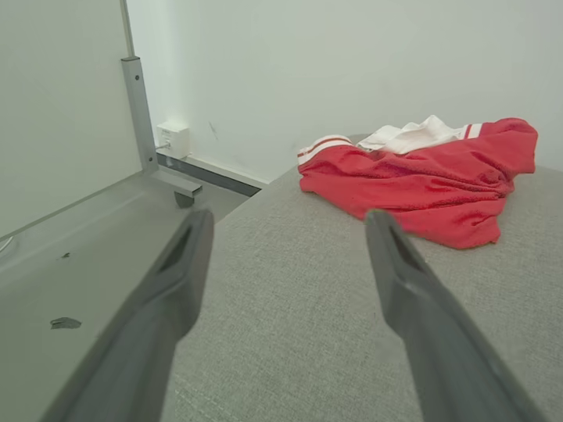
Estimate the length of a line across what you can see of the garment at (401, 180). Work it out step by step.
Real size ≈ 21.7 cm
Endpoints: (301, 179), (513, 183)
Apparent size = √((513 − 301)² + (183 − 179)²) = 212 px
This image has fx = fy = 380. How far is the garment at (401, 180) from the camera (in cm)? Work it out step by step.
Depth = focal length × real size ÷ apparent size = 380 × 21.7 ÷ 212 = 38.9 cm
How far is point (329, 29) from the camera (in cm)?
76.9
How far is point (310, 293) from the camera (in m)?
0.31
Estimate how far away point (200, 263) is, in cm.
9.2
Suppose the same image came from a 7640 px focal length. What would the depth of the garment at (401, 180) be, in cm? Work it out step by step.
Depth = focal length × real size ÷ apparent size = 7640 × 21.7 ÷ 212 = 782.0 cm
